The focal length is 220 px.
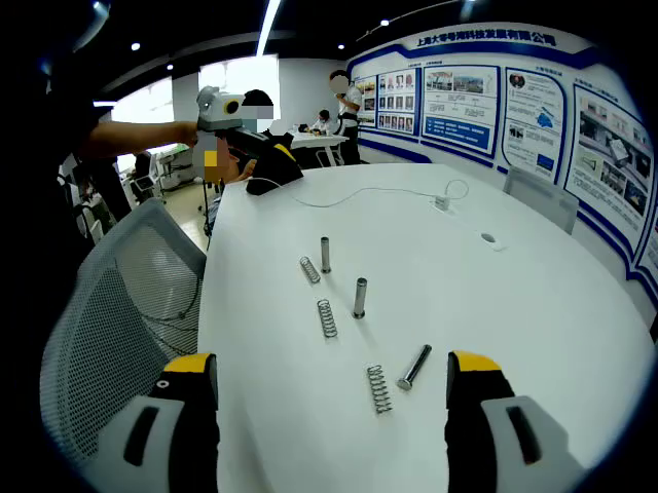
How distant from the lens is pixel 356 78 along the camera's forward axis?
3.413 metres

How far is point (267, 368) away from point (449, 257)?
350 millimetres

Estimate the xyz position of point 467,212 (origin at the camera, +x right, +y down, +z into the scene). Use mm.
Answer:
(395, -125, 541)

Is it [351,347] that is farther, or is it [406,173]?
[406,173]

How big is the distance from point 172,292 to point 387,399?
338 millimetres

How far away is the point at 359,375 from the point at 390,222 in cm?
35.3

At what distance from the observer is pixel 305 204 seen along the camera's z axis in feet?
1.832

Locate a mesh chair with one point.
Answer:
(113, 318)

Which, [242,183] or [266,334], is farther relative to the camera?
[242,183]

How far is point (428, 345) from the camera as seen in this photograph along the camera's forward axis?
215 millimetres

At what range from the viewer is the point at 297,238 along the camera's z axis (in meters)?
0.420

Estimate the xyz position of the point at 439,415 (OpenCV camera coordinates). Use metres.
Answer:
(0.106, 0.161, 0.152)

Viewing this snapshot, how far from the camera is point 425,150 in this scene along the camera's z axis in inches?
100.73

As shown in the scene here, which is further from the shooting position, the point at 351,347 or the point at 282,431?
the point at 351,347

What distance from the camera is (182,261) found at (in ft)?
1.094

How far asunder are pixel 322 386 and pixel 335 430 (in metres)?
0.051

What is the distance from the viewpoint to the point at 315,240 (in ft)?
1.349

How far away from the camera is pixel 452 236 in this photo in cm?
42.4
